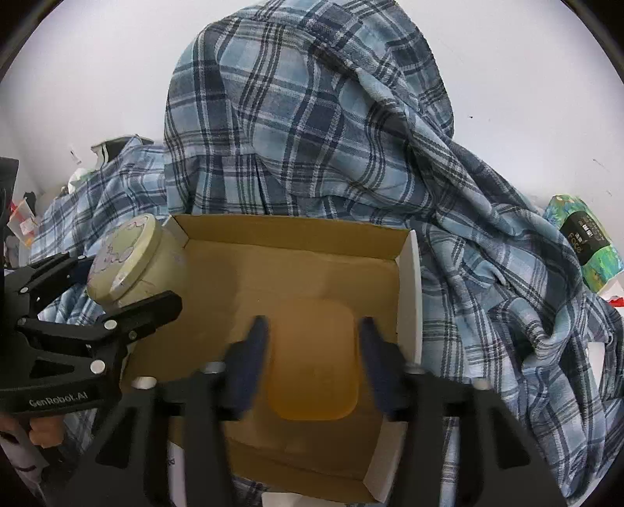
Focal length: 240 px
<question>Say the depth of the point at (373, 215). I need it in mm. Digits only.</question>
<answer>203</answer>
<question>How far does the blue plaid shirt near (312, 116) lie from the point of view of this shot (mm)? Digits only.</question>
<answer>140</answer>
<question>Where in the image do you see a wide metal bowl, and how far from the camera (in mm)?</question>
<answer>not in view</answer>
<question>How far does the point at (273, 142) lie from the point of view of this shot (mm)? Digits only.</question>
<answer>157</answer>
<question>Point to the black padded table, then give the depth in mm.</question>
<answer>not in this picture</answer>
